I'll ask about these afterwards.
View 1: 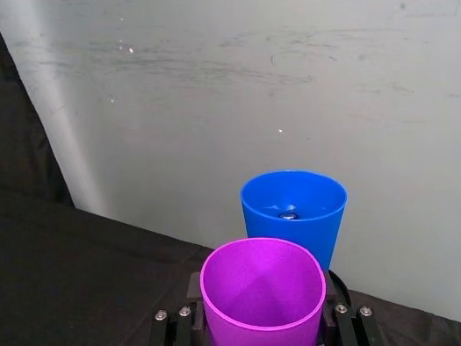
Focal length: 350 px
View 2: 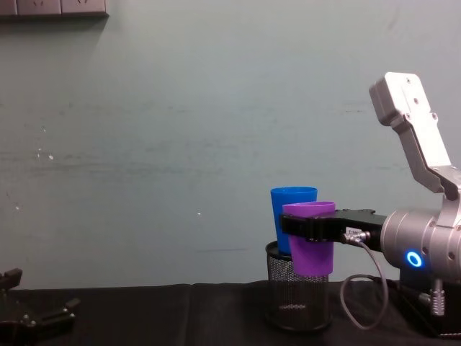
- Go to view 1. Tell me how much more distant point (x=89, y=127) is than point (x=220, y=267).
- 72.6 cm
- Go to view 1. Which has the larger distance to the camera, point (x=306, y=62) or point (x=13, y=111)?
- point (x=13, y=111)
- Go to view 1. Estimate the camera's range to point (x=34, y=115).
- 80.1 cm
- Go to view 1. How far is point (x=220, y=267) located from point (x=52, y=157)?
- 82.5 cm
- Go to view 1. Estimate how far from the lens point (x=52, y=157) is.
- 84.8 cm
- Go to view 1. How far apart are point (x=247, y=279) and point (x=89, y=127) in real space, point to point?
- 82.4 cm
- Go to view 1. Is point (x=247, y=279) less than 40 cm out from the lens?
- yes
